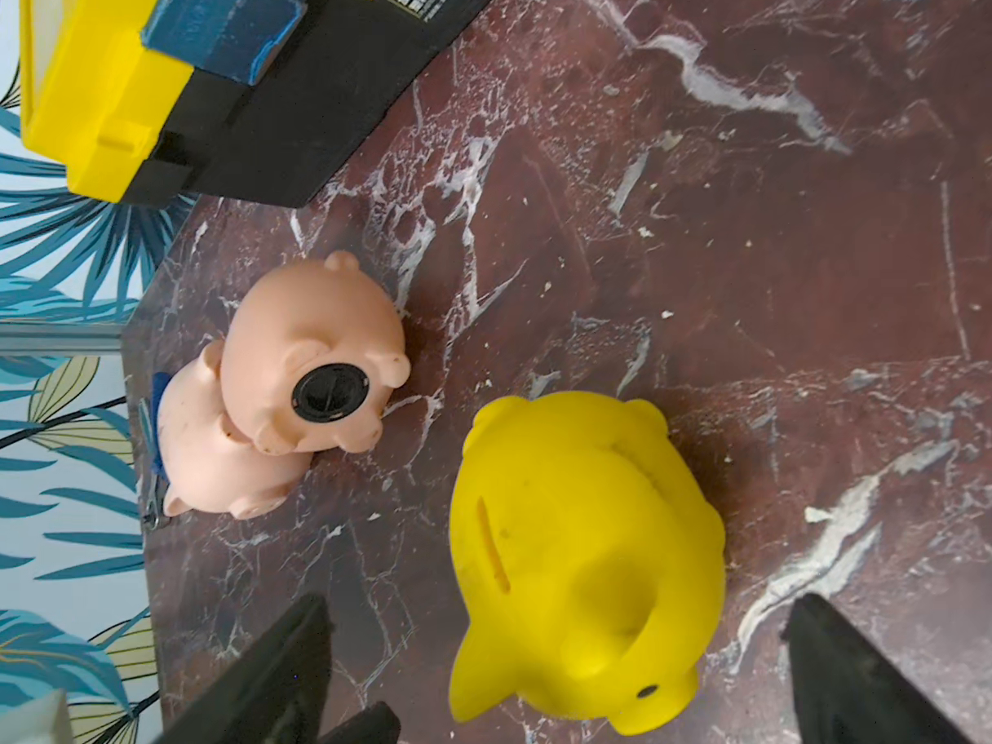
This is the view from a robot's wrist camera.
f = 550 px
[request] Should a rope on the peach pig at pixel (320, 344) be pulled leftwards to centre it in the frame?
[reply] no
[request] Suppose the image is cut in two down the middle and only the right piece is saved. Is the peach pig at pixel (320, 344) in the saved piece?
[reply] no
